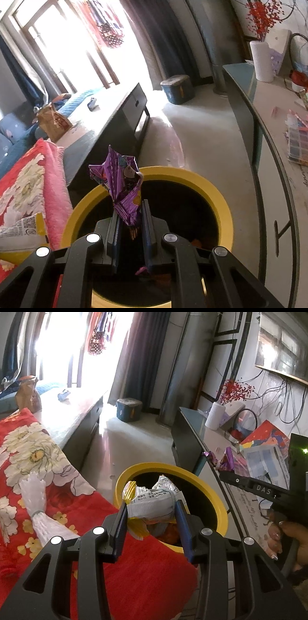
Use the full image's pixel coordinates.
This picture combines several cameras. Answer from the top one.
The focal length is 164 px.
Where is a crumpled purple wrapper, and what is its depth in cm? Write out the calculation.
Location: (121, 182)
Opposite edges: (110, 195), (141, 172)
Apparent span = sqrt((141 - 110)^2 + (195 - 172)^2) = 39 px
Real span ≈ 2.8 cm
Depth = focal length * real span / apparent span = 164 * 2.8 / 39 = 11.8 cm
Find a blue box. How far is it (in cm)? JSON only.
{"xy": [178, 88], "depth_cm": 141.9}
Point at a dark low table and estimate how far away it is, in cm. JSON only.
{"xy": [108, 124], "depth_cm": 85.5}
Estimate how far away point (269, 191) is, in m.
0.36
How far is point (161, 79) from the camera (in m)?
1.69
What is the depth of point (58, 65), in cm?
215.4
